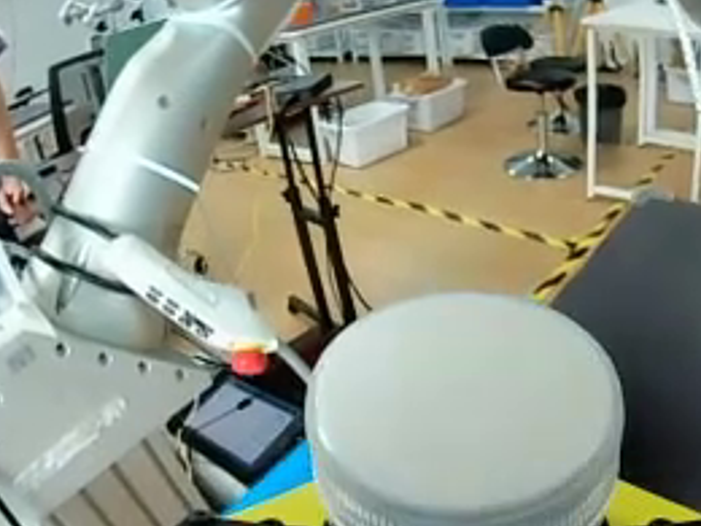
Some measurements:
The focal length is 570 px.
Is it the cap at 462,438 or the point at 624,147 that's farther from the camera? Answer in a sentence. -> The point at 624,147 is deeper.
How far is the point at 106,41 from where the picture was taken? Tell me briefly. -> Looks like 87cm.
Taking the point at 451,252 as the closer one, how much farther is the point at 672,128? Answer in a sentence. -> That's about 52cm.
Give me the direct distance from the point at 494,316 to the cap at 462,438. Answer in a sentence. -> It comes to 2cm.
